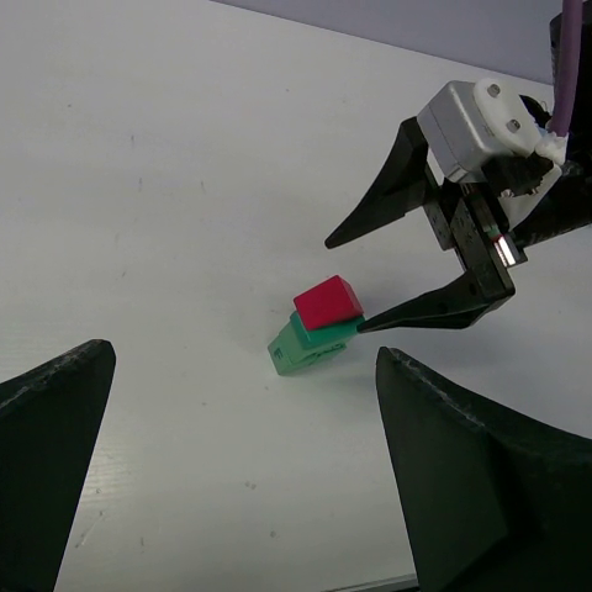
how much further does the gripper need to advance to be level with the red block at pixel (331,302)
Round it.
16 cm.

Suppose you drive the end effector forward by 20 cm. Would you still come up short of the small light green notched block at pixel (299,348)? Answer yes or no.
No.

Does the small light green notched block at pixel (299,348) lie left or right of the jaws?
Right.

